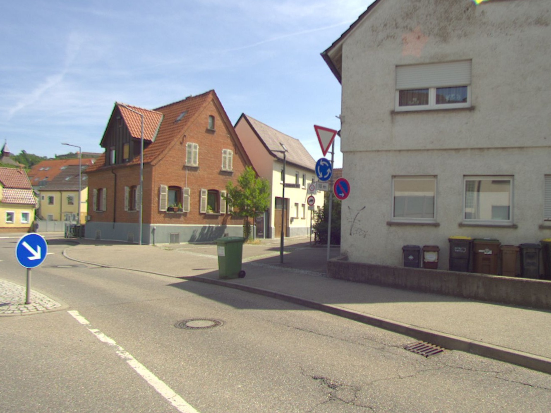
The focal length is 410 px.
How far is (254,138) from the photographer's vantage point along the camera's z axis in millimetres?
32646

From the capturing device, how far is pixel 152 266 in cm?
1560

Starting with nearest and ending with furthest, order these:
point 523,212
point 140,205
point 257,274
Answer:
point 523,212 → point 257,274 → point 140,205

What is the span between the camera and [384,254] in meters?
11.3

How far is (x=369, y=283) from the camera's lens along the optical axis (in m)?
9.24

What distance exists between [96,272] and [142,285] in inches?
173

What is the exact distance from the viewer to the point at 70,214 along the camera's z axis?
56869 mm

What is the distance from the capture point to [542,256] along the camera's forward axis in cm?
944

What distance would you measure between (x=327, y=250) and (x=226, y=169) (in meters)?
9.71

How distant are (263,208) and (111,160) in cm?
1116

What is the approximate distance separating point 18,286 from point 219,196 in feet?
58.1

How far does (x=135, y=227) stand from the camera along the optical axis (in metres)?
25.7

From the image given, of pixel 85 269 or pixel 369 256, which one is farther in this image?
pixel 85 269

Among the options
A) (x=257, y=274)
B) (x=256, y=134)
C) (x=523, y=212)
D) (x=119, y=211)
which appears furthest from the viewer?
(x=256, y=134)

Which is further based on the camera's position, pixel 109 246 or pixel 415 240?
pixel 109 246

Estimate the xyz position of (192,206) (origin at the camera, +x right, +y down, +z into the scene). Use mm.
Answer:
(-5181, -33, 26420)

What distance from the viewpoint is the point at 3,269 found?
14.6 meters

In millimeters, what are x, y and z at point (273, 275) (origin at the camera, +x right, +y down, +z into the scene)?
(-48, 1913, 11775)

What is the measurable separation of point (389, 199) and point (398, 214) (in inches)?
20.0

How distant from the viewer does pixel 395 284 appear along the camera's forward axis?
28.6ft

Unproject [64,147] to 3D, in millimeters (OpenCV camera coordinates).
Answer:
(-19075, -5200, 38986)

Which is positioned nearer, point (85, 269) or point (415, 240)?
point (415, 240)

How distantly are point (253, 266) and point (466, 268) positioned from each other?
7.00 meters
